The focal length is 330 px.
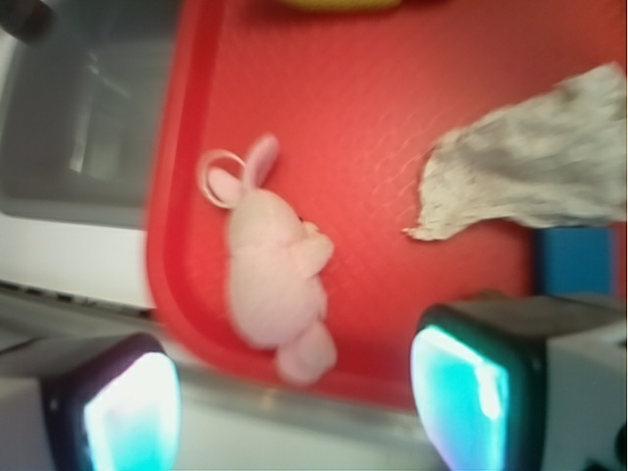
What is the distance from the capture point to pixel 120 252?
8.40 inches

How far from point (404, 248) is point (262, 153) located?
0.301 ft

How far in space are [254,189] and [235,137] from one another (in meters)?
0.04

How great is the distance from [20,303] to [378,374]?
0.853ft

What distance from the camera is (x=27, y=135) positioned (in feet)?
0.78

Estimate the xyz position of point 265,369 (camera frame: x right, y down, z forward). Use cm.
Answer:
(-1.7, 6.5, 16.3)

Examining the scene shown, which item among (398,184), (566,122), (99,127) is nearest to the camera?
(566,122)

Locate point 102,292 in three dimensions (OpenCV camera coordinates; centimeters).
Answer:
(-13.3, 3.6, 21.4)

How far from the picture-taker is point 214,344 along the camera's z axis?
0.17 meters

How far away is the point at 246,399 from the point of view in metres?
0.19

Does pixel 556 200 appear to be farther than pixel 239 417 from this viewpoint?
No

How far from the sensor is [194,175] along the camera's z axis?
0.635 ft

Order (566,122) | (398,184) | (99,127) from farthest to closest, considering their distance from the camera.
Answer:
(99,127), (398,184), (566,122)

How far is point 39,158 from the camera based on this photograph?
0.766 ft

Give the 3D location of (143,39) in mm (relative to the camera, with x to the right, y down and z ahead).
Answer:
(-111, -144, 221)

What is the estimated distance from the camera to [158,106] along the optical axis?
0.21m

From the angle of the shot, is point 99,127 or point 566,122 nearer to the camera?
point 566,122

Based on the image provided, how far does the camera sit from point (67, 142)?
229mm

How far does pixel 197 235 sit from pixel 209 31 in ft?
0.41

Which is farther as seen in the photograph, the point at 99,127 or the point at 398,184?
the point at 99,127

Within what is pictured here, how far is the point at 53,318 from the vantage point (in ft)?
0.72

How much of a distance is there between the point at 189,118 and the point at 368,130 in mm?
104

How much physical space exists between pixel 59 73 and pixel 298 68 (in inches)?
7.73
